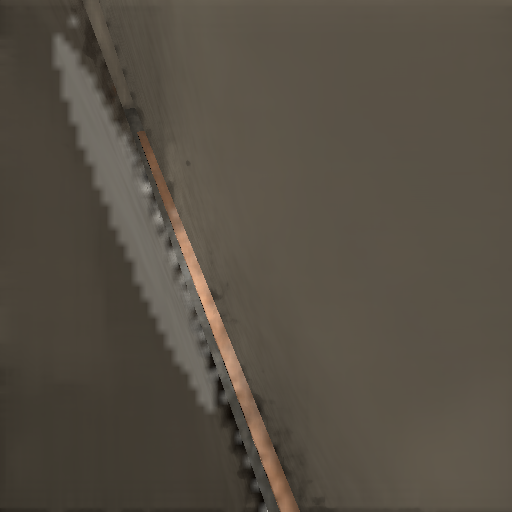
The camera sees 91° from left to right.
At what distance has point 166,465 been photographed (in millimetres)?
52

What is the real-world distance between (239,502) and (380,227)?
0.585 ft

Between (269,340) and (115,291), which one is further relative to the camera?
(269,340)

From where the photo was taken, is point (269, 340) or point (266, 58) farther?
point (269, 340)

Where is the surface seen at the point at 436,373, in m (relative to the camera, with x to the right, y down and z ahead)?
(0.059, 0.038, 0.082)

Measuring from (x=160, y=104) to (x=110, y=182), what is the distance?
46.3 centimetres

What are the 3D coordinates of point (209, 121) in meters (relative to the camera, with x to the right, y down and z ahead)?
(-0.041, -0.118, 0.220)

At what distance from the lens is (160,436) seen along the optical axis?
2.18 inches

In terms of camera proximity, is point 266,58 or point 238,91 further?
point 238,91

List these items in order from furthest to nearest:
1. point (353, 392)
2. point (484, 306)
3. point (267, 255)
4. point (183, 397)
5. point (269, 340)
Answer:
point (269, 340)
point (267, 255)
point (353, 392)
point (183, 397)
point (484, 306)

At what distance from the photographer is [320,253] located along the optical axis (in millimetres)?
123

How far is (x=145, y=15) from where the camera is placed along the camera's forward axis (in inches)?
12.61

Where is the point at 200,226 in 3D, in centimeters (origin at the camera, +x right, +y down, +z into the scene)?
(-12.4, -6.6, 55.9)

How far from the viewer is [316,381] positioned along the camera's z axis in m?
0.19

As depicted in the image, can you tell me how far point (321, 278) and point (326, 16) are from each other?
10.1 cm

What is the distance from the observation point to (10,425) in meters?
0.02

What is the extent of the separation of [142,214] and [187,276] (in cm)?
90.5

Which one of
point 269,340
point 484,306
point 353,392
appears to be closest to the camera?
point 484,306

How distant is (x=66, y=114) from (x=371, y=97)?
3.61 inches

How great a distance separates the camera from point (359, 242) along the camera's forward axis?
94mm

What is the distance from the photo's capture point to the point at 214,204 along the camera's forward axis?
1.070 feet

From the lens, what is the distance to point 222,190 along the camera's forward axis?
0.26 metres

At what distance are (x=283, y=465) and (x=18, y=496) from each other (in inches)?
33.98
